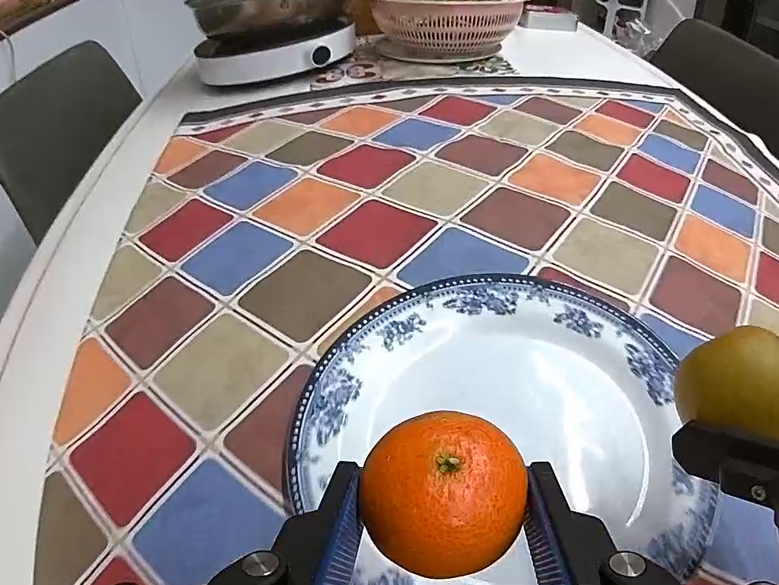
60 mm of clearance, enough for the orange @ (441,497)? yes
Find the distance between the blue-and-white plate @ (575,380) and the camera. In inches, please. 10.1 in
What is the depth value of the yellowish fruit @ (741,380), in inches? 5.0 in
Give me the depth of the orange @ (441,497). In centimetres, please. 9.3 cm
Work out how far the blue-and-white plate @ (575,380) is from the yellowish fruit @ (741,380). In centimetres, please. 13.3 cm
